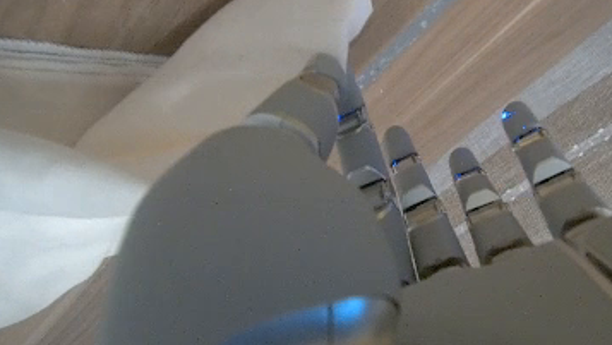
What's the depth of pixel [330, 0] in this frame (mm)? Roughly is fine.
180 millimetres.
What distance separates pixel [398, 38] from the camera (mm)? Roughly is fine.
267 millimetres.
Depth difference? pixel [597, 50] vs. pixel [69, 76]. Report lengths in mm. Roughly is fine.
213 millimetres.
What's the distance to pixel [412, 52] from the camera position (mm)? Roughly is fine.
287 millimetres.
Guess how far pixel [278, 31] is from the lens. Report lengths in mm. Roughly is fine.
178 millimetres.
